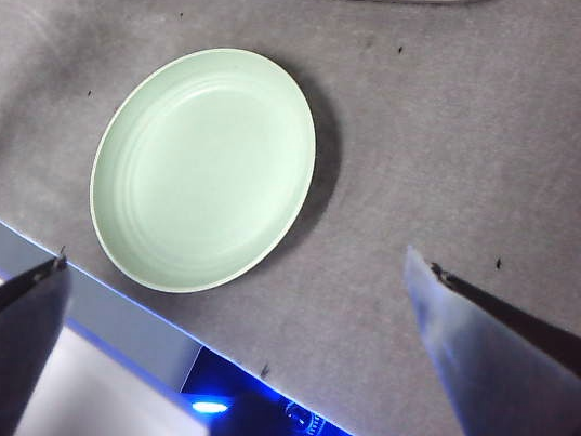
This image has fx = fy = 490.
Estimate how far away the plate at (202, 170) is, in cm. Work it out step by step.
Physical size ≈ 19.8 cm
Edges: (130, 279), (274, 63)
Apparent size = √((274 - 130)² + (279 - 63)²) = 260 px
Depth = focal length · physical size / apparent size = 490 · 19.8 / 260 = 37.3 cm
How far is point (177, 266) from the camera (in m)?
0.370
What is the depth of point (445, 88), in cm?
33.9
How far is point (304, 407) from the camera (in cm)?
31.4
